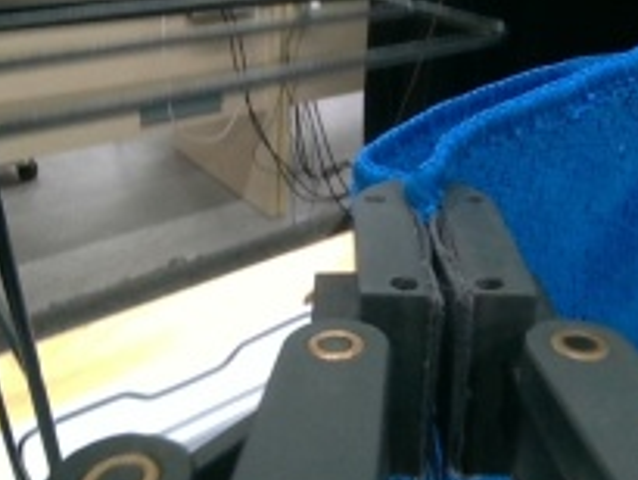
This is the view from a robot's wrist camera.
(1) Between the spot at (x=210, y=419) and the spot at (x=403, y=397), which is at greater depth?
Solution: The spot at (x=210, y=419)
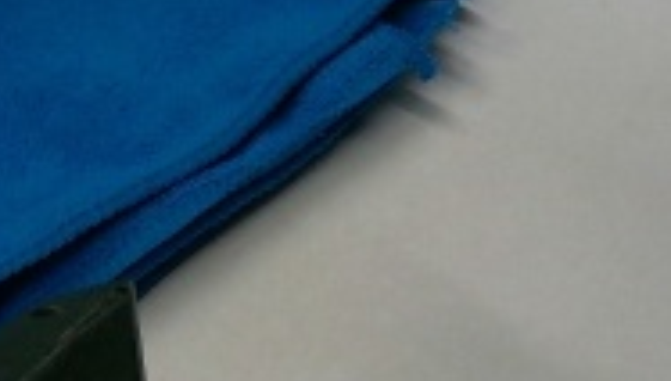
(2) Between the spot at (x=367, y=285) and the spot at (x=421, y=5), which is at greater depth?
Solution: The spot at (x=421, y=5)
